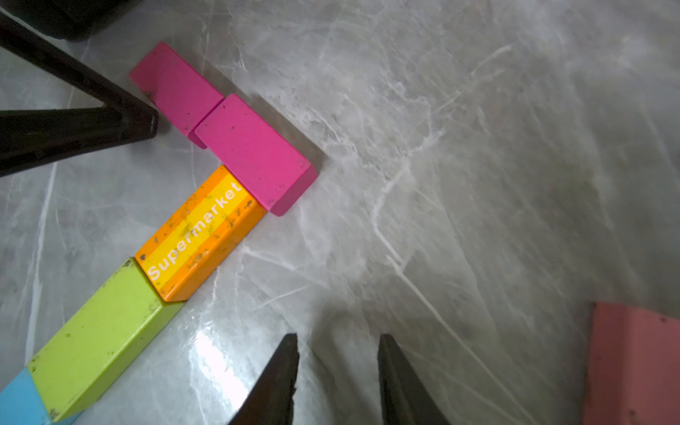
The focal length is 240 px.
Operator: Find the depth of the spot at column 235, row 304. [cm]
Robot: 11.6 centimetres
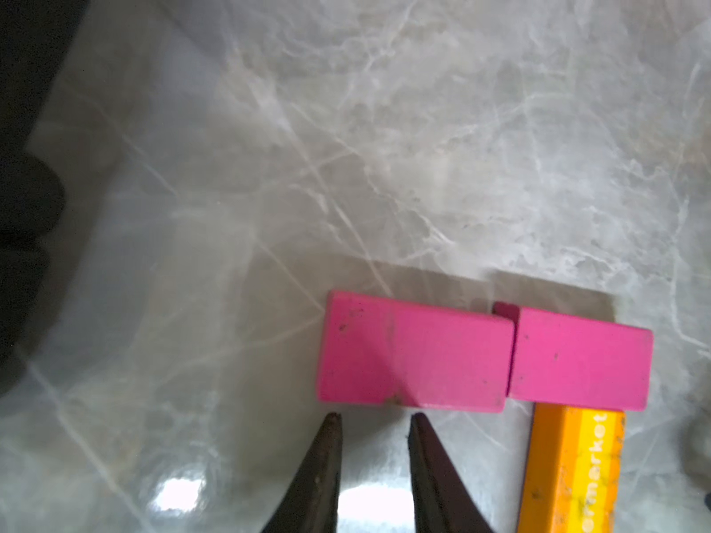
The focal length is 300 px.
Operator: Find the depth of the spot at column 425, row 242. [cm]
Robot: 10.5 centimetres
